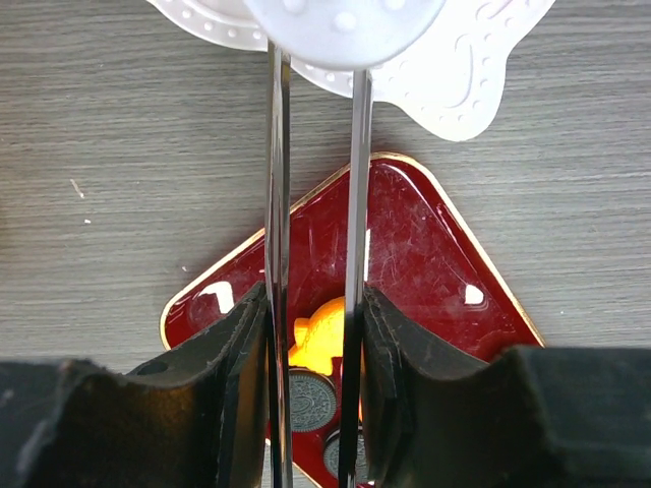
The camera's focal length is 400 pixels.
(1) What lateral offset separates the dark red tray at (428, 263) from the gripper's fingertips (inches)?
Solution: The left/right displacement of the dark red tray at (428, 263) relative to the tool tip is 2.3 inches to the right.
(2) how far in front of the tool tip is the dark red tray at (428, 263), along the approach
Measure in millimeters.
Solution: The fingertips would come level with the dark red tray at (428, 263) after a forward move of 50 millimeters.
